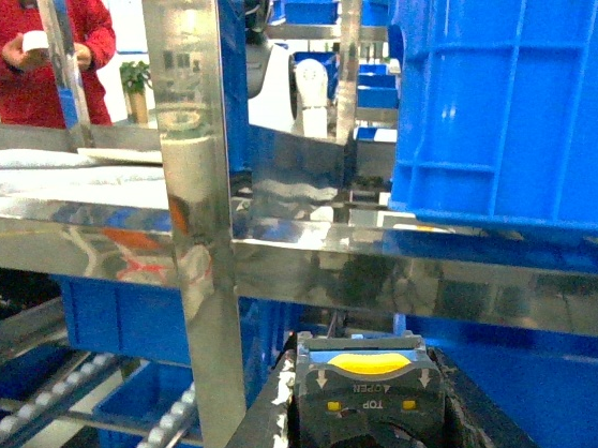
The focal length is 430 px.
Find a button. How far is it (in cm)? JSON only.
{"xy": [355, 363], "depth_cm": 8.5}
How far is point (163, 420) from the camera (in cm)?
67.4
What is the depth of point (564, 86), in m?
0.186
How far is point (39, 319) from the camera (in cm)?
97.1
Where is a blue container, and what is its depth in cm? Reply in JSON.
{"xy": [529, 125], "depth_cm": 19.3}
